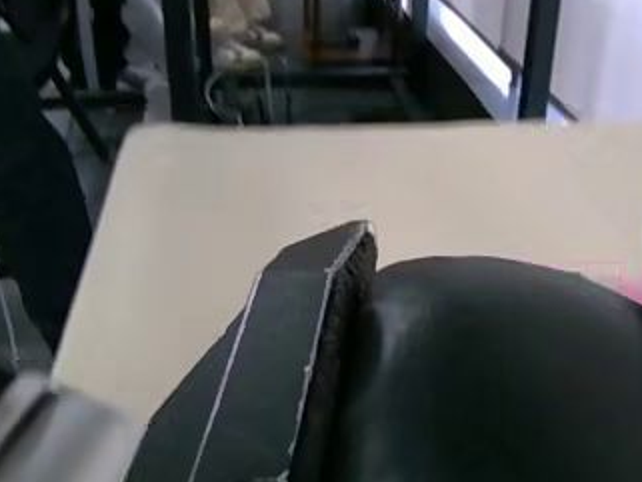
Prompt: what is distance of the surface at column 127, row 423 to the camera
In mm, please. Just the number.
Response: 344

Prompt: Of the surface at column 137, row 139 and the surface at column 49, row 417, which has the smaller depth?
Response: surface at column 49, row 417

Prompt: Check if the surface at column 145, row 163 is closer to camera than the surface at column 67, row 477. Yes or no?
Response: no

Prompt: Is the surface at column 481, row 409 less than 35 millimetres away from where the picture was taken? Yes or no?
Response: no

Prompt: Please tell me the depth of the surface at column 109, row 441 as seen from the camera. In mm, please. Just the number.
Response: 334

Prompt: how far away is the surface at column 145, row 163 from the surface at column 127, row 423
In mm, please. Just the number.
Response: 469

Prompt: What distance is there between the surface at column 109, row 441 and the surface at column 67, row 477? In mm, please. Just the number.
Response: 21

